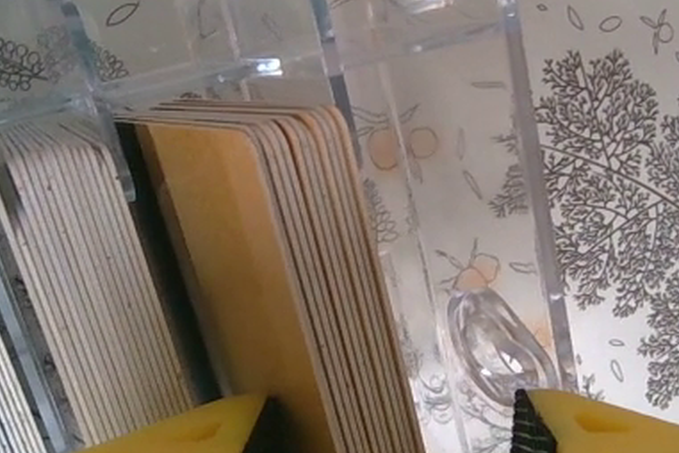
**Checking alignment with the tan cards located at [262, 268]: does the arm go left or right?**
left

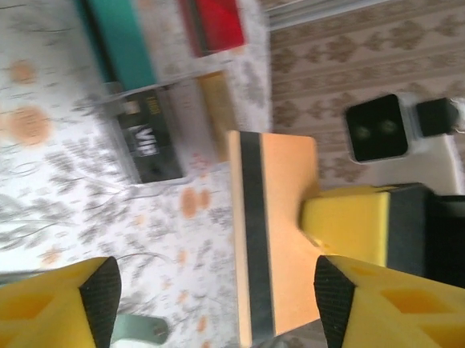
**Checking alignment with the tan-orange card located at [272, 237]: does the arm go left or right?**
right

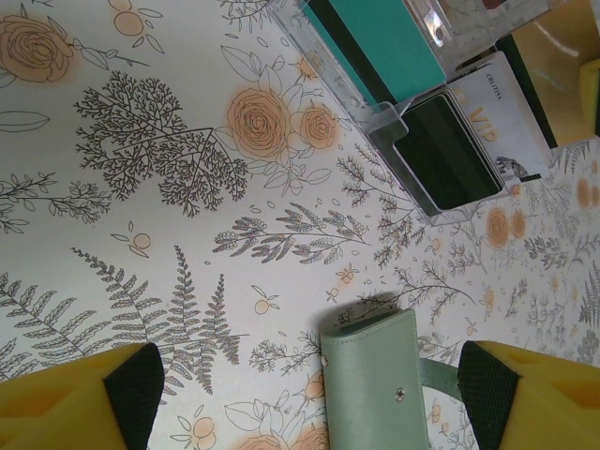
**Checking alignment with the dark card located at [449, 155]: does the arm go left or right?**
right

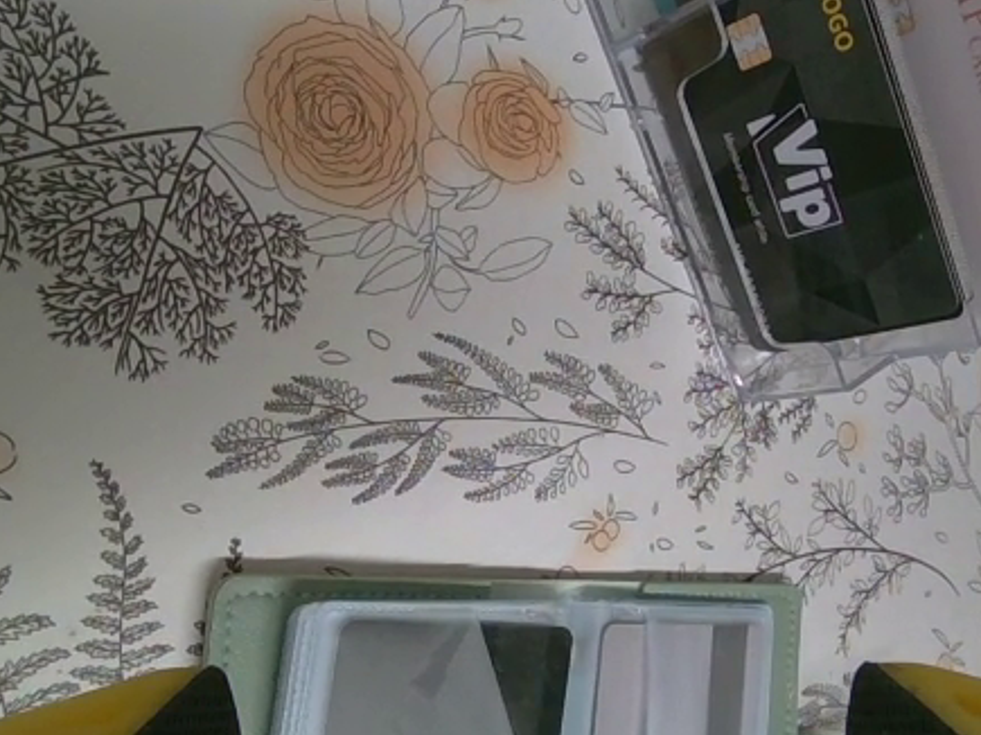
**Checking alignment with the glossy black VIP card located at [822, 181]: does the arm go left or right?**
right

